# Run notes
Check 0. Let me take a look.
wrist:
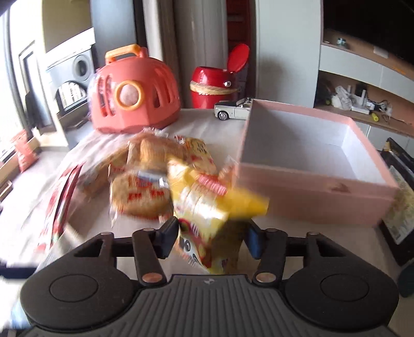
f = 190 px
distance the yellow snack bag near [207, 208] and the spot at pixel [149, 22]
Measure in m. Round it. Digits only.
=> 1.08
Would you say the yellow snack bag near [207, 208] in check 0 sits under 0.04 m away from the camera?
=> No
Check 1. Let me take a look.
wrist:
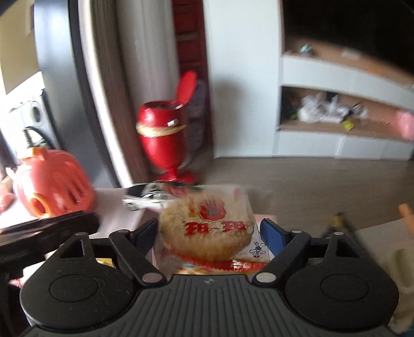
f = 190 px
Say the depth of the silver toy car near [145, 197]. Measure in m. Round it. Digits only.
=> 0.35
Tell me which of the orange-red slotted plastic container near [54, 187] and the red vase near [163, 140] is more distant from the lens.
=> red vase
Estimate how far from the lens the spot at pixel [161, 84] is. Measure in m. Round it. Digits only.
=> 1.03
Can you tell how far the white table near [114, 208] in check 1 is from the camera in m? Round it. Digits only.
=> 0.37
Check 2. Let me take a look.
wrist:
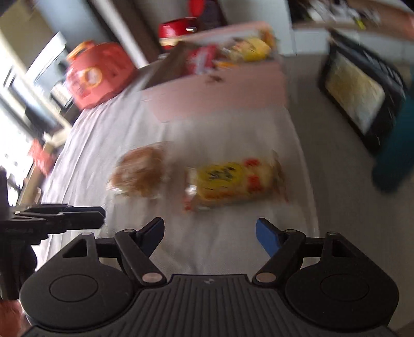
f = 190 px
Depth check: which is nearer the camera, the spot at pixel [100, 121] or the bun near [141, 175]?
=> bun near [141, 175]
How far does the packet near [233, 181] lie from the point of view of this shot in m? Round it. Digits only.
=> 0.18
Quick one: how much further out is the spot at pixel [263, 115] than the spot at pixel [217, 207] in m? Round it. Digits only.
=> 0.04
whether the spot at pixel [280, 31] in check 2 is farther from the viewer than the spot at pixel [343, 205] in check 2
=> Yes
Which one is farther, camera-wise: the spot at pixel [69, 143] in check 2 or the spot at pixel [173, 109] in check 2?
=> spot at pixel [69, 143] in check 2
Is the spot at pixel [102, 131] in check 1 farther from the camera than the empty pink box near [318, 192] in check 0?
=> Yes
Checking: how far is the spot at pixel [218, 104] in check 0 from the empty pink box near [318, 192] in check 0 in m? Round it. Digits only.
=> 0.31
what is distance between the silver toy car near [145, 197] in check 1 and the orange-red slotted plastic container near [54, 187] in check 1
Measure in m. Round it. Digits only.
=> 0.18
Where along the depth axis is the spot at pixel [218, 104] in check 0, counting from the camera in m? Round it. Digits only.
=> 0.41
